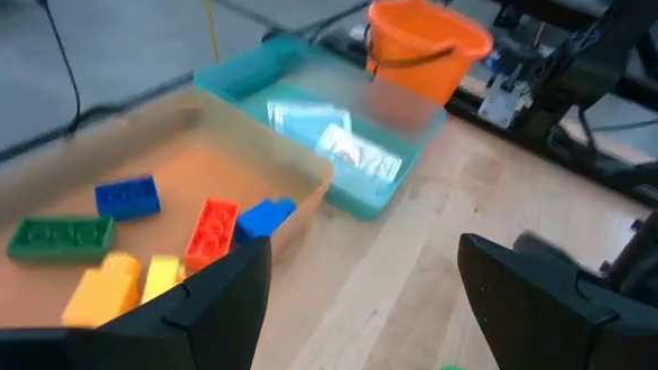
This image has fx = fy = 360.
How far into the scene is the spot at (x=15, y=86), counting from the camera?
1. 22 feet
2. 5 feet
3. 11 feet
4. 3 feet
2
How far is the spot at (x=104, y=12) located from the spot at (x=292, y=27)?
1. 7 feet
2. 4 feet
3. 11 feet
2
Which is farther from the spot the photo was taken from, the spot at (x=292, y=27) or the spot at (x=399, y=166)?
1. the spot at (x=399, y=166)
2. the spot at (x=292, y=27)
2
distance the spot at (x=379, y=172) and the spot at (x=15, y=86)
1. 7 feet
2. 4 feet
1
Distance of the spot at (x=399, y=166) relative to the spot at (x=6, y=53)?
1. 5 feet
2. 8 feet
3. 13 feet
2
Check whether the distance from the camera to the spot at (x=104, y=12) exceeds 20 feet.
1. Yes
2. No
2
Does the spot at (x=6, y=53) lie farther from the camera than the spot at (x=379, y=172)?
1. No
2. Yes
2
